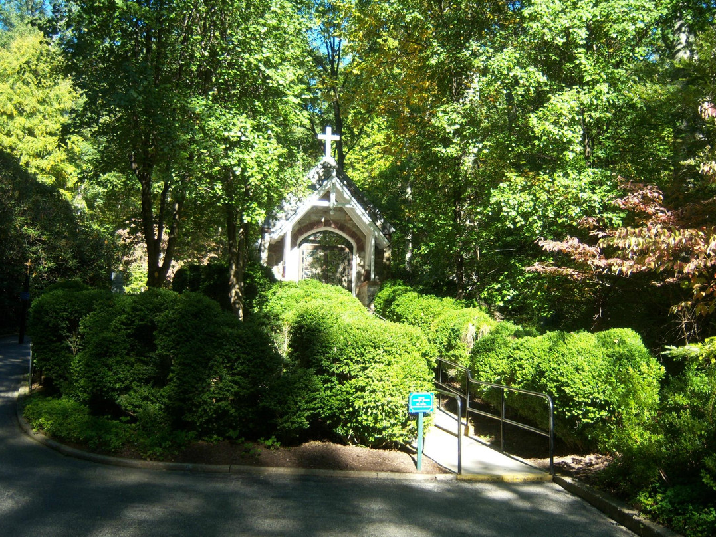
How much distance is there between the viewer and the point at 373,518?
6145 millimetres

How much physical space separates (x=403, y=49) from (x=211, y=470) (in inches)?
556

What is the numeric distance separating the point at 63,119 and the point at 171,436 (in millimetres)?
27225

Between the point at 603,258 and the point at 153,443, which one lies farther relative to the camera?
the point at 603,258

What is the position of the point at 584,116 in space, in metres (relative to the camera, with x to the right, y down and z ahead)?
(5.02, -3.37, 13.21)

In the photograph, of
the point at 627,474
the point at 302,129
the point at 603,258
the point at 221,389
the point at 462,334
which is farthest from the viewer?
the point at 302,129

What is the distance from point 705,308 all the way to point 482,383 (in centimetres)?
369

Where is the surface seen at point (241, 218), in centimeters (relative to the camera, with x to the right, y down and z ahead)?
(-292, -126, 1496)

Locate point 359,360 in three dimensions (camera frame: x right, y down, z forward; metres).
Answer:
(0.03, 1.29, 8.37)

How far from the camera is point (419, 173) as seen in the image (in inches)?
701

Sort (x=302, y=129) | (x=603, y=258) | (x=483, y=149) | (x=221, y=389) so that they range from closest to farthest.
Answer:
(x=221, y=389) → (x=603, y=258) → (x=483, y=149) → (x=302, y=129)

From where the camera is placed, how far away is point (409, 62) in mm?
18126

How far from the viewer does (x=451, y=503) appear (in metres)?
6.77

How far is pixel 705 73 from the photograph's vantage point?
422 inches

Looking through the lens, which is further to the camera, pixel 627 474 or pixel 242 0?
pixel 242 0

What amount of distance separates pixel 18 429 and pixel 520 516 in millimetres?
7392

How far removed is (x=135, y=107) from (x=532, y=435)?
31.3 feet

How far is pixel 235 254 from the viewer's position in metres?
15.6

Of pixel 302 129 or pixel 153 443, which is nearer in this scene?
pixel 153 443

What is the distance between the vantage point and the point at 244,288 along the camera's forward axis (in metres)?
17.8

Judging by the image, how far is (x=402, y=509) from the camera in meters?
6.44

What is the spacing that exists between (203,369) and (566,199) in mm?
7773

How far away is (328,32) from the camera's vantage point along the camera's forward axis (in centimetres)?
2702
